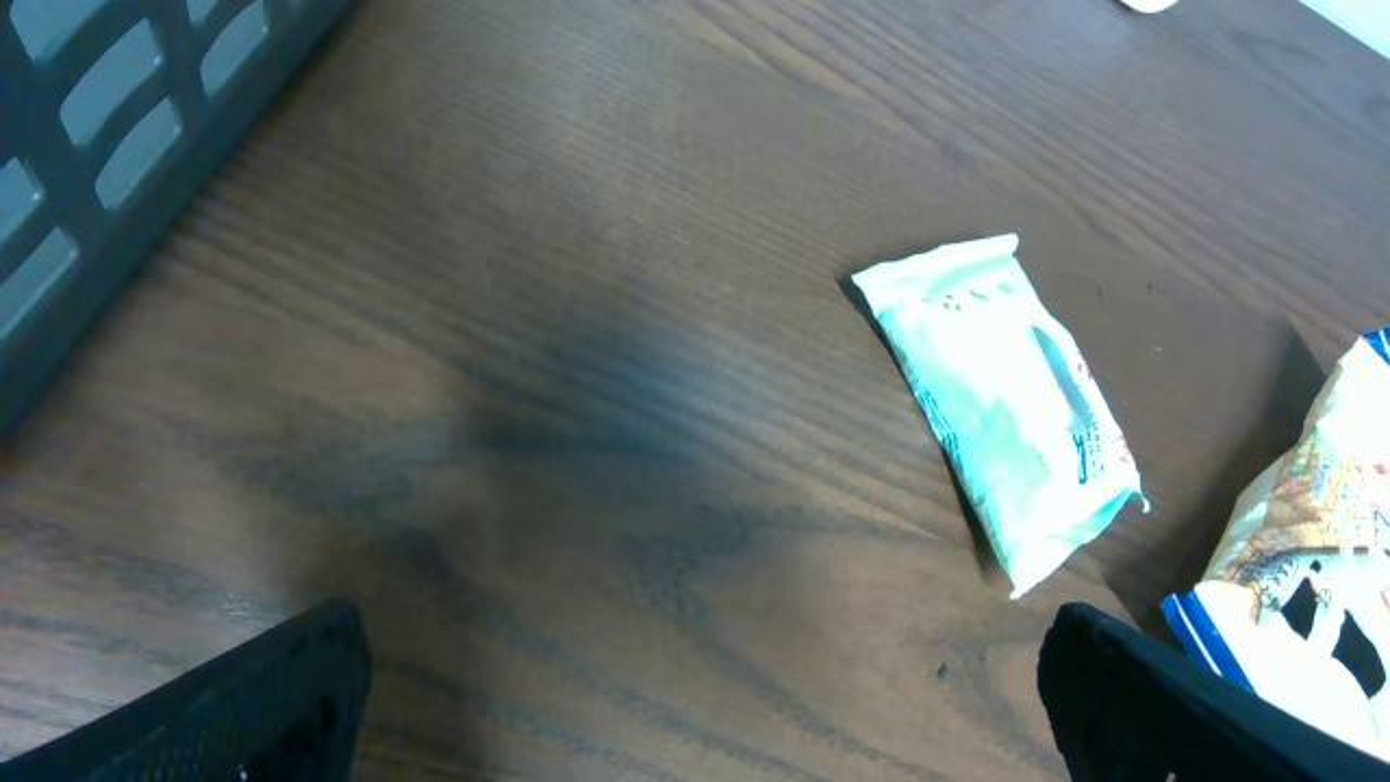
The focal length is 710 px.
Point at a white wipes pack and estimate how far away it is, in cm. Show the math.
Pixel: (1006, 392)
Edge pixels: (934, 251), (1082, 544)
Size in the image = √((1082 - 934)² + (544 - 251)²) = 328 px
Real size ≈ 11.9 cm
Distance = focal length × real size / size in the image = 710 × 11.9 / 328 = 25.8 cm
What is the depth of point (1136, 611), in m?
0.270
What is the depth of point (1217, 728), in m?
0.066
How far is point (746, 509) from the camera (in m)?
0.219
